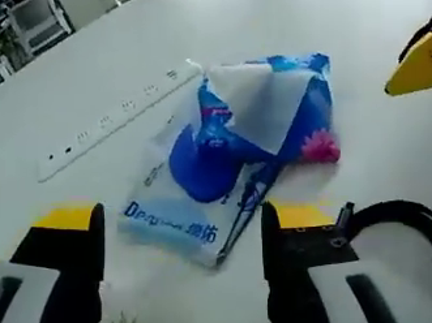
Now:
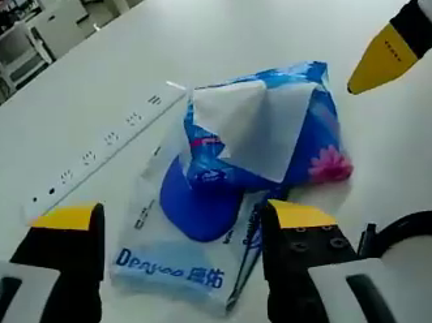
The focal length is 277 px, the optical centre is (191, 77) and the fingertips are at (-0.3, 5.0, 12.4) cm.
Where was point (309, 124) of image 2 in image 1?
[305, 107]
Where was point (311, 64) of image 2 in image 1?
[314, 55]
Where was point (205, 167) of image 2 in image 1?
[212, 134]
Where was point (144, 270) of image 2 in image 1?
[148, 222]
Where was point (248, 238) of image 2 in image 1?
[242, 202]
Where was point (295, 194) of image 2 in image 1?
[287, 170]
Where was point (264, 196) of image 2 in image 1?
[260, 168]
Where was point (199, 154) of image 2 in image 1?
[208, 123]
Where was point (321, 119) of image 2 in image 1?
[316, 103]
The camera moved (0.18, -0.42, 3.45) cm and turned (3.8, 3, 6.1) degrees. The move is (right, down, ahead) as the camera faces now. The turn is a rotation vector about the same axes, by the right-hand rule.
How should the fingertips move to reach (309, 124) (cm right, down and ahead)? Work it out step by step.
Match in image 1: (305, 107)
Lens distortion: too large to triangulate
Depth ≈ 18.7 cm
Right of the camera ≈ 8.7 cm
Down from the camera ≈ 3.4 cm
From the fingertips = (right, down, depth) - fingertips = (8.7, 3.4, 18.7) - (-0.3, 5.0, 12.4) = (9.0, -1.6, 6.3) cm
Would closing now pinch that exact spot? no
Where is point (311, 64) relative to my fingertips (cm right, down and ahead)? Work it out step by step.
Match in image 1: (314, 55)
Lens distortion: too large to triangulate
Depth ≈ 23.4 cm
Right of the camera ≈ 10.9 cm
Down from the camera ≈ -1.2 cm
From the fingertips = (right, down, depth) - fingertips = (10.9, -1.2, 23.4) - (-0.3, 5.0, 12.4) = (11.2, -6.2, 11.0) cm
Would closing now pinch that exact spot? no
